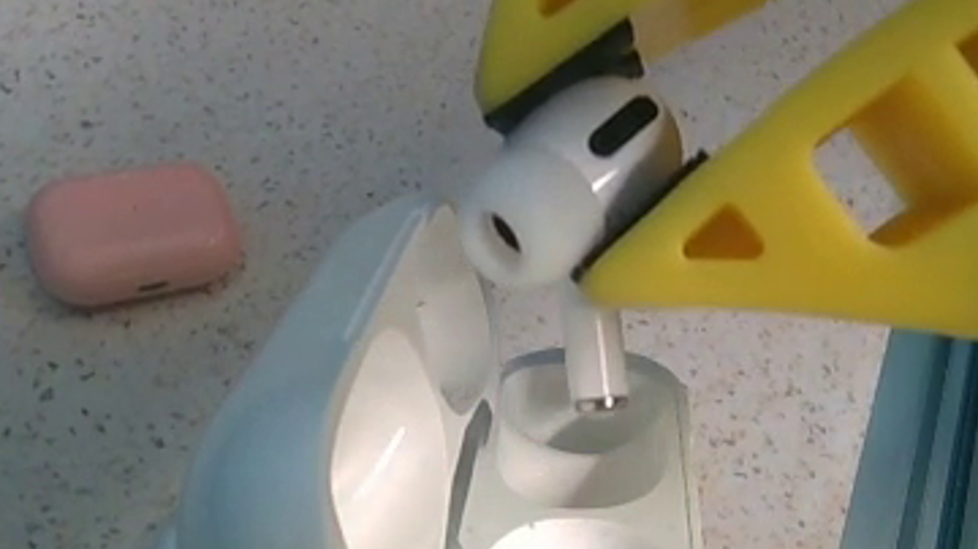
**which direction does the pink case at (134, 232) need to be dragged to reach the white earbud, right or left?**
Right.

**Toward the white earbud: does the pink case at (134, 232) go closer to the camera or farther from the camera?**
Closer.

